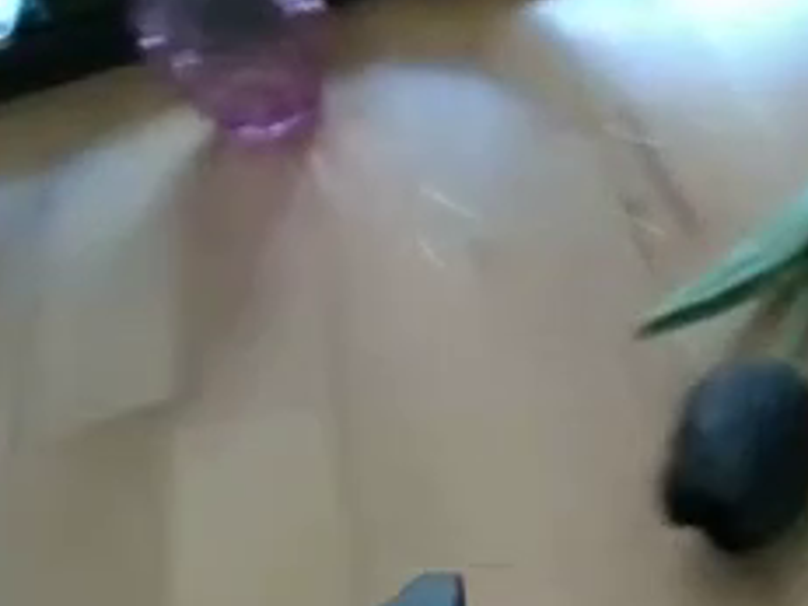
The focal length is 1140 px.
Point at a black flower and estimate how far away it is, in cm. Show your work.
Pixel: (750, 450)
Edge pixels: (716, 545), (778, 358)
Span in pixels = sqrt((778 - 716)^2 + (545 - 358)^2) = 197 px
Real span ≈ 4.4 cm
Distance from the camera = focal length * real span / span in pixels = 1140 * 4.4 / 197 = 25.5 cm
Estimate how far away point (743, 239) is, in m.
0.323
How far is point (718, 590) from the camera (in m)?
0.256
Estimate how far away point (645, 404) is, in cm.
29.3
